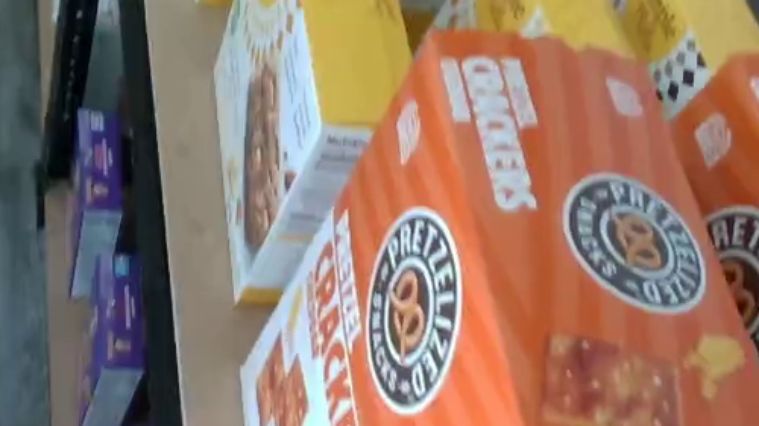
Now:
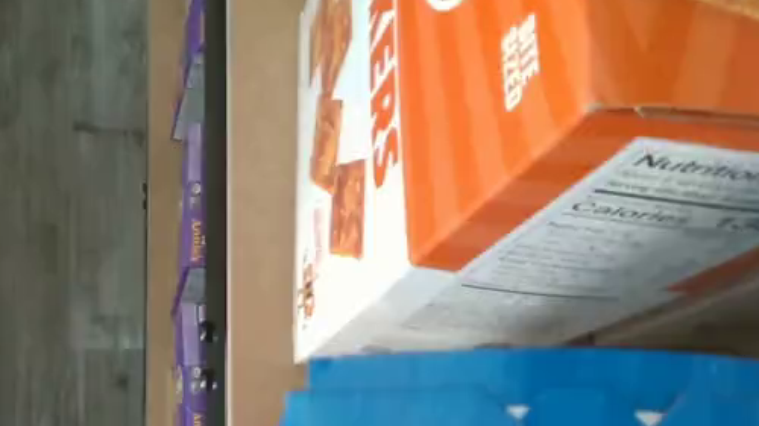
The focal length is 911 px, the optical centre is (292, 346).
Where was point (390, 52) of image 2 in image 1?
out of view
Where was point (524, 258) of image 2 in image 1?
out of view
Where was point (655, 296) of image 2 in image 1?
out of view
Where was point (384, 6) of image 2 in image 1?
[342, 394]
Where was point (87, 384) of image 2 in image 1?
out of view
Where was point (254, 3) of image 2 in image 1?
[202, 363]
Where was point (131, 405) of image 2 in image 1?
out of view
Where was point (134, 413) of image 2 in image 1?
out of view
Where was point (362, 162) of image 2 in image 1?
out of view
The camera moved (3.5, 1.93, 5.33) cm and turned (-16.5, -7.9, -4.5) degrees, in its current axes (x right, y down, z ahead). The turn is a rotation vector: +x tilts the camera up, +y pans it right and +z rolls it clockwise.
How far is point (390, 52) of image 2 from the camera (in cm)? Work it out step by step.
Same point in image 1: out of view, so can't triangulate
Estimated depth ~ 22.1 cm
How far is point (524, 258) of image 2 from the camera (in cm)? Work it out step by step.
Same point in image 1: out of view, so can't triangulate
Estimated depth ~ 19.4 cm
